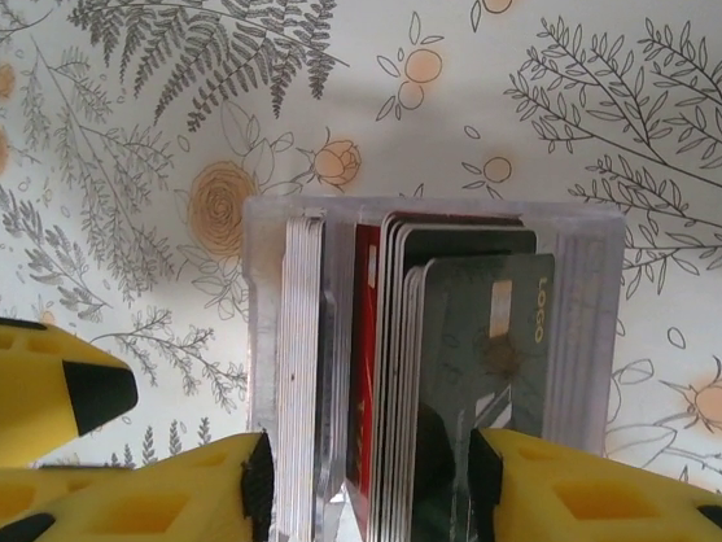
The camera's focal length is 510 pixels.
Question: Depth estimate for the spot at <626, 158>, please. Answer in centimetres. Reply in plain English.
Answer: It's roughly 14.0 centimeters from the lens.

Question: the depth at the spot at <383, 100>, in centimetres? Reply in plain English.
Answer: About 17.3 centimeters.

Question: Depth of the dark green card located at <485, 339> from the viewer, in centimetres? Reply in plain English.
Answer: Estimated at 10.5 centimeters.

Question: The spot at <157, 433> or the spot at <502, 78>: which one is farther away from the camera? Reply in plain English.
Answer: My answer is the spot at <157, 433>.

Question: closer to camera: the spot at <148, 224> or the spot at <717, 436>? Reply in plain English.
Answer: Closer: the spot at <717, 436>

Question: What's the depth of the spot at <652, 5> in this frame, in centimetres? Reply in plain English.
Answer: Roughly 13.4 centimeters from the viewpoint.

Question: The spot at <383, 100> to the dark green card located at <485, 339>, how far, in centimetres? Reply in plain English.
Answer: About 10.1 centimeters, straight-line.

